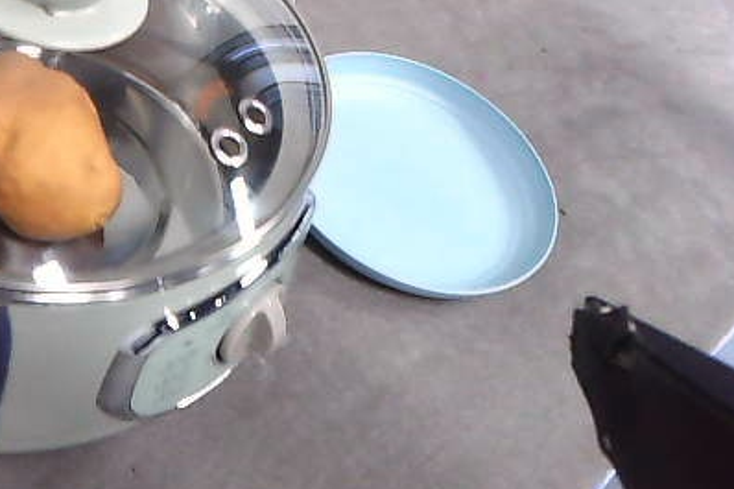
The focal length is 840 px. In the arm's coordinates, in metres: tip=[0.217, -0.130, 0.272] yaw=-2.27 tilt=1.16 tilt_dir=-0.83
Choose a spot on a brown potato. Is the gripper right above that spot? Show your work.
Brown potato: at (34, 159)
Where the gripper would land: below the picture
Error right in the picture ≈ -0.067 m
Error up in the picture ≈ 0.172 m
Picture right, in the arm's axes = (cos(yaw), sin(yaw)) = (cos(-2.27), sin(-2.27)) = (-0.644, -0.765)
Picture up, in the arm's axes = (-sin(yaw), cos(yaw)) = (0.765, -0.644)
Move = error right × picture right + error up × picture up = -0.067 × (-0.644, -0.765) + 0.172 × (0.765, -0.644) = (0.175, -0.060) m
New position = tip + move = (0.217, -0.130) + (0.175, -0.060) = (0.392, -0.190) m
Distance to move = √(0.175² + (-0.060)²) = 0.185 m
Lined up (within 0.02 m)? 0.185 ≥ 0.02, so no
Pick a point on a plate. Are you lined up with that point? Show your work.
Plate: at (436, 200)
Where the gripper would land: below the picture
Error right in the picture ≈ 0.170 m
Error up in the picture ≈ 0.293 m
Picture right, in the arm's axes = (cos(yaw), sin(yaw)) = (cos(-2.27), sin(-2.27)) = (-0.644, -0.765)
Picture up, in the arm's axes = (-sin(yaw), cos(yaw)) = (0.765, -0.644)
Move = error right × picture right + error up × picture up = 0.170 × (-0.644, -0.765) + 0.293 × (0.765, -0.644) = (0.115, -0.319) m
New position = tip + move = (0.217, -0.130) + (0.115, -0.319) = (0.332, -0.449) m
Distance to move = √(0.115² + (-0.319)²) = 0.339 m
Lined up (within 0.02 m)? 0.339 ≥ 0.02, so no
